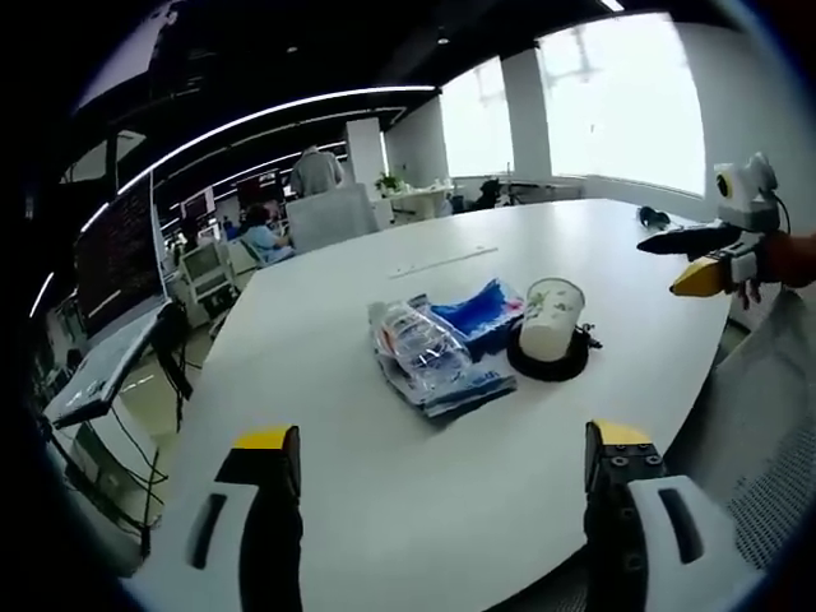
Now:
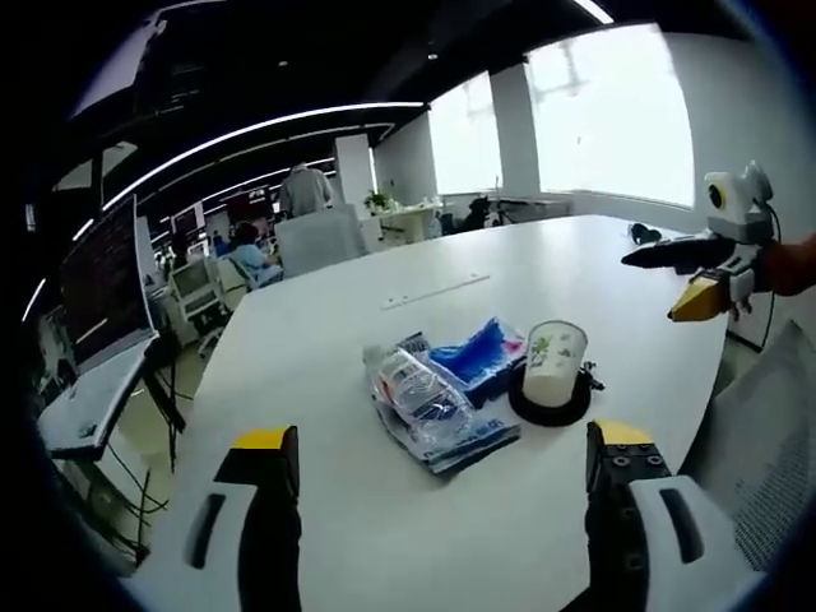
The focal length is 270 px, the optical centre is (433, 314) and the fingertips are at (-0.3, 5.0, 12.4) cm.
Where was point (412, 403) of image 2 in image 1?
[412, 352]
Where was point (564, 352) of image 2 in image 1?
[559, 306]
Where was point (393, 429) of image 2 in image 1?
[392, 378]
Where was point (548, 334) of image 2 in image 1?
[545, 290]
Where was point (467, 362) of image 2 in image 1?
[467, 318]
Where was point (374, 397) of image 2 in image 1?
[376, 350]
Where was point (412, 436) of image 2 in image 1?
[410, 385]
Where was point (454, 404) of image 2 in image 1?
[451, 350]
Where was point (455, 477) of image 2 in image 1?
[451, 424]
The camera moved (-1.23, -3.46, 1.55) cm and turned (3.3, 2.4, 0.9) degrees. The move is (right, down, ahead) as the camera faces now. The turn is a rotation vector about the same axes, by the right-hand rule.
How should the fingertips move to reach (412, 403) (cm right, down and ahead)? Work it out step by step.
Match in image 1: (412, 352)
Lens distortion: too large to triangulate
Depth: about 25.5 cm
Right of the camera: about -2.1 cm
Down from the camera: about 8.8 cm
From the fingertips = (right, down, depth) - fingertips = (-2.1, 8.8, 25.5) - (-0.3, 5.0, 12.4) = (-1.8, 3.8, 13.1) cm
Between the fingers? no
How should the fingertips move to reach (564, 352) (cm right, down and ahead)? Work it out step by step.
Match in image 1: (559, 306)
Lens distortion: too large to triangulate
Depth: about 25.6 cm
Right of the camera: about 13.5 cm
Down from the camera: about 4.0 cm
From the fingertips = (right, down, depth) - fingertips = (13.5, 4.0, 25.6) - (-0.3, 5.0, 12.4) = (13.8, -1.0, 13.2) cm
Between the fingers? no
